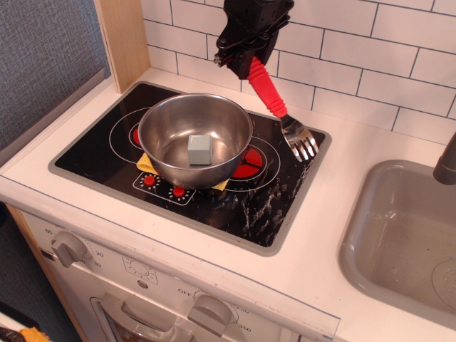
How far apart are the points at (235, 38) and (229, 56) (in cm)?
2.1
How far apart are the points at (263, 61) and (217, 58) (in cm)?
7.4
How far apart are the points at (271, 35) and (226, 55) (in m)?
0.056
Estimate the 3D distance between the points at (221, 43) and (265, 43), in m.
0.069
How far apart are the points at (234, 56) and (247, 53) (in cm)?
1.5
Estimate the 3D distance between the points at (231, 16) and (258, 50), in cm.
6.1
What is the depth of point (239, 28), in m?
0.423
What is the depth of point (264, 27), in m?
0.424
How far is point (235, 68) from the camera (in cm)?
47.3
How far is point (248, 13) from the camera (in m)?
0.410
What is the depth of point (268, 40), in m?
0.454
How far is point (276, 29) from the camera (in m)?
0.449
